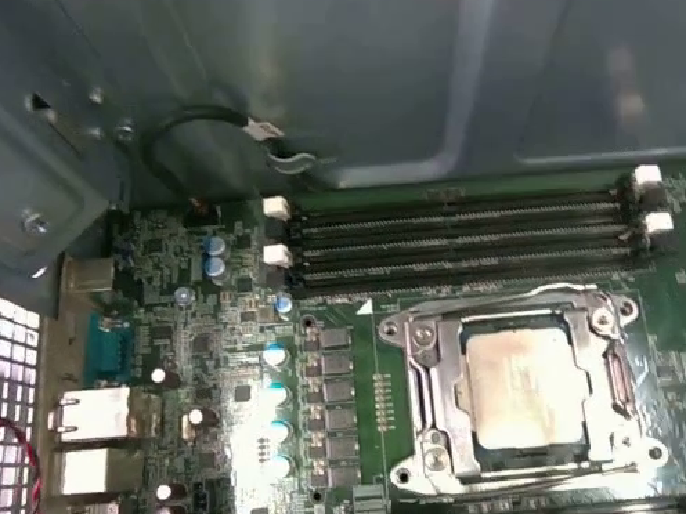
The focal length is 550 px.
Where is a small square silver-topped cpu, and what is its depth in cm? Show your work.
Position in the image: (527, 387)
Endpoints: (523, 328), (533, 447)
Size in the image = √((533 - 523)² + (447 - 328)²) = 119 px
True size ≈ 4.4 cm
Depth = focal length × true size / size in the image = 550 × 4.4 / 119 = 20.3 cm
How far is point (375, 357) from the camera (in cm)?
21.7
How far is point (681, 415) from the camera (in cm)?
20.9
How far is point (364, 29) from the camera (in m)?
0.156
